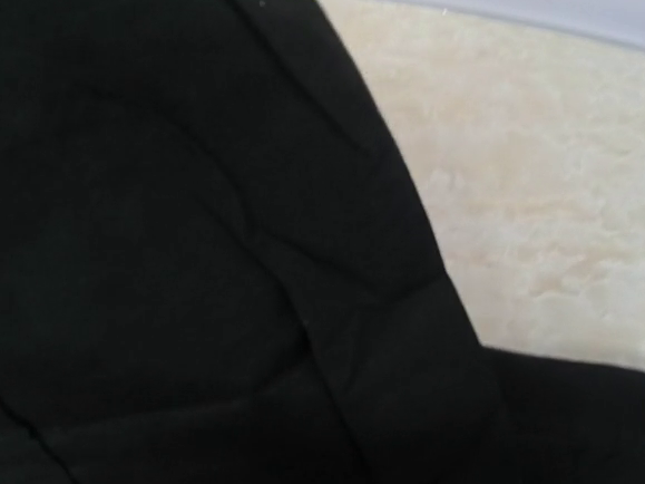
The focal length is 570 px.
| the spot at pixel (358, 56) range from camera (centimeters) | 44.3 |
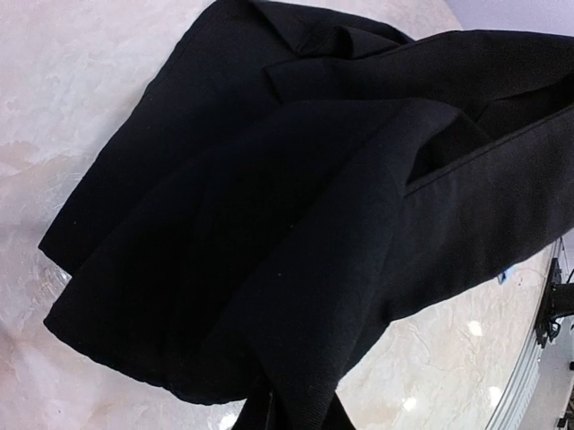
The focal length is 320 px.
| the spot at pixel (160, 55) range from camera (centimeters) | 17.7 |
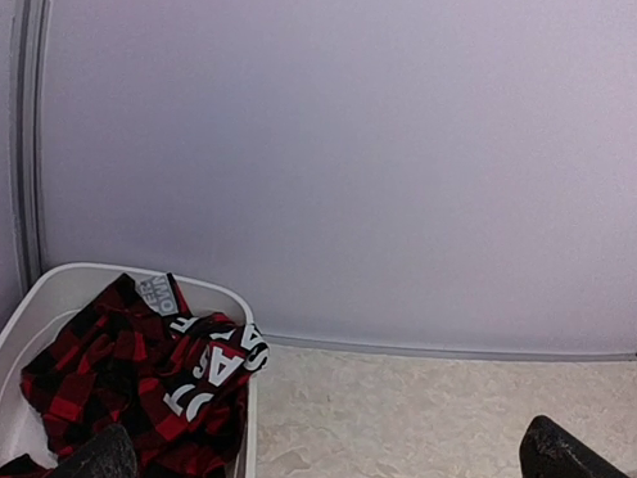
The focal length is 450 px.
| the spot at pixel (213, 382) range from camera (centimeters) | 41.7 |
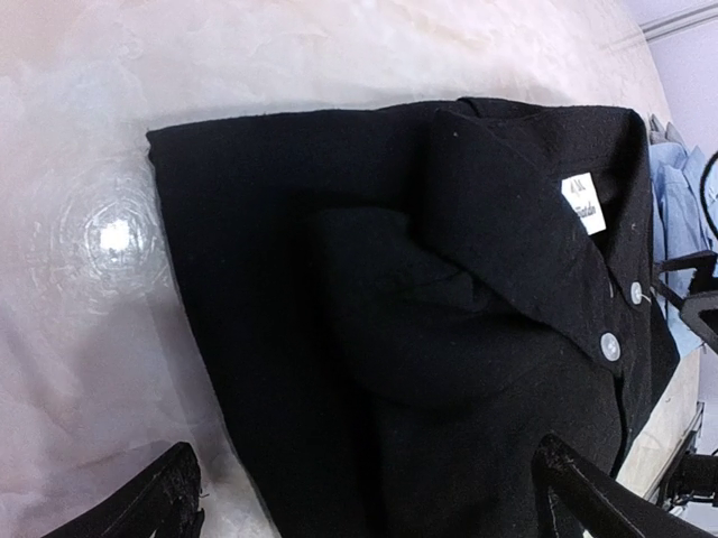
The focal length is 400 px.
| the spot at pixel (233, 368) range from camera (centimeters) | 10.3 |
